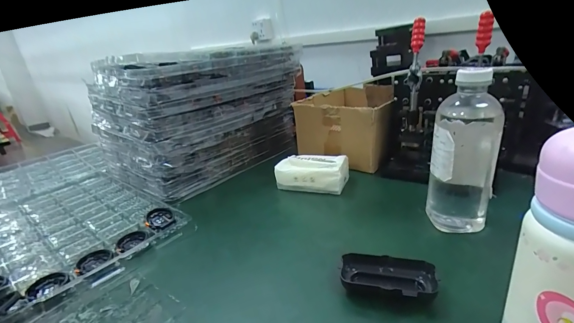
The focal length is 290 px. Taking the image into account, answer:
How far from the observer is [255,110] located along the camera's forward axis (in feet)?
2.438

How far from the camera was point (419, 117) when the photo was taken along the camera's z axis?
59.2 centimetres

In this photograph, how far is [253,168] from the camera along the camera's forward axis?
75.8cm

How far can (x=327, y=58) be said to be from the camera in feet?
3.790

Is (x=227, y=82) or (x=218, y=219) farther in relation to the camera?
(x=227, y=82)

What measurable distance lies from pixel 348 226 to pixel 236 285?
0.672 feet

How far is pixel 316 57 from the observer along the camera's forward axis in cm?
111.5

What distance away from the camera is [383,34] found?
0.911 m

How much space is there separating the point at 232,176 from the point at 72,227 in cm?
33.4

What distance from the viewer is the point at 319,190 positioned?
0.593 m

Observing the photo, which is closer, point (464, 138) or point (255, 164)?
point (464, 138)

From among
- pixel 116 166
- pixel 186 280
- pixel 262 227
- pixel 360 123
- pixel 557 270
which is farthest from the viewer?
pixel 116 166

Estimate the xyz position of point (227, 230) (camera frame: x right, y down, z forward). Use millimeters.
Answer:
(-103, 119, 504)

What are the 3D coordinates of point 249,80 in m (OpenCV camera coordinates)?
(-0.089, -0.193, 0.697)

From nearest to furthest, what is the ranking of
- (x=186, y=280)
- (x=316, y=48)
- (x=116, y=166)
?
(x=186, y=280), (x=116, y=166), (x=316, y=48)

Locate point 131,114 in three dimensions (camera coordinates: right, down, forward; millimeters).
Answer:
(-305, -92, 571)

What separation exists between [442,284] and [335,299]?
13.1 cm

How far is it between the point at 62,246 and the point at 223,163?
13.24 inches

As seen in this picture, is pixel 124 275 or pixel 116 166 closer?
pixel 124 275

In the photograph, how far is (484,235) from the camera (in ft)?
1.410

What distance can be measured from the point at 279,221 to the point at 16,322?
36.4 cm

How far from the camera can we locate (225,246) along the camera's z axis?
1.537 feet

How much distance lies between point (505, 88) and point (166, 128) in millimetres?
694
